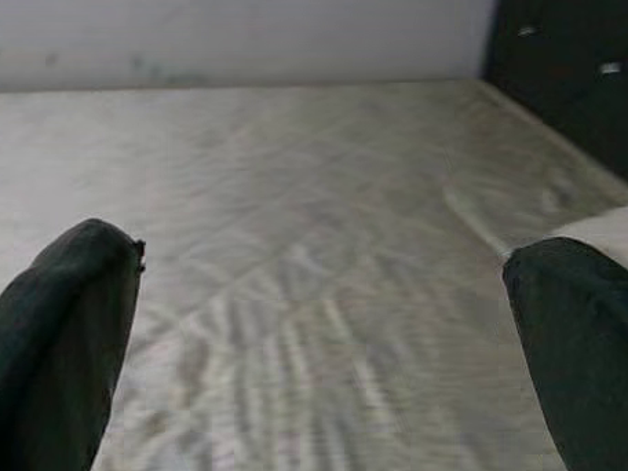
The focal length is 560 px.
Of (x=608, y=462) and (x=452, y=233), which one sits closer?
(x=608, y=462)

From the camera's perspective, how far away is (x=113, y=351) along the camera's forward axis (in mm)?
88

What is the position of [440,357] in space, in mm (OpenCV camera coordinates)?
(142, 139, 652)

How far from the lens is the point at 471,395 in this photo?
610mm

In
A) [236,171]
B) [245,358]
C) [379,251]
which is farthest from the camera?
[236,171]

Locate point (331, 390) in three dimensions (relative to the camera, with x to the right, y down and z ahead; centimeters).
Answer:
(1.7, 16.4, 59.8)

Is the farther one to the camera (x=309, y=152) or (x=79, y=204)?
(x=309, y=152)

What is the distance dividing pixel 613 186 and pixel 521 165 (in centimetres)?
15.3

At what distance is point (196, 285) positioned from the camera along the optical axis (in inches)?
28.34

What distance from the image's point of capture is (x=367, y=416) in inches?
22.64

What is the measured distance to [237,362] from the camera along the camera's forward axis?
0.618m

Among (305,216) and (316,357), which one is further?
(305,216)

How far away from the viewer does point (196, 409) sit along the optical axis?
56.4 centimetres

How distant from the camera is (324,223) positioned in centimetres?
85.6

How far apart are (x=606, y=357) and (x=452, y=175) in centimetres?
96.3

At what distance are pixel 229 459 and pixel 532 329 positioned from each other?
18.84 inches

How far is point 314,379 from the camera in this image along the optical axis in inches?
23.96

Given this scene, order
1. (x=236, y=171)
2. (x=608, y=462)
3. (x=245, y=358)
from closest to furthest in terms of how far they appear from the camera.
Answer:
(x=608, y=462) → (x=245, y=358) → (x=236, y=171)

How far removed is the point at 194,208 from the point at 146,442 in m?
0.414

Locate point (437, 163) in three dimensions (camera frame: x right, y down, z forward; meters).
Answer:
(0.222, -0.131, 1.042)

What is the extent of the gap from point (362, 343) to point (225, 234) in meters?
0.275

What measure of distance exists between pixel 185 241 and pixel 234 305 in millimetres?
151

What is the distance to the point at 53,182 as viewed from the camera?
2.954ft
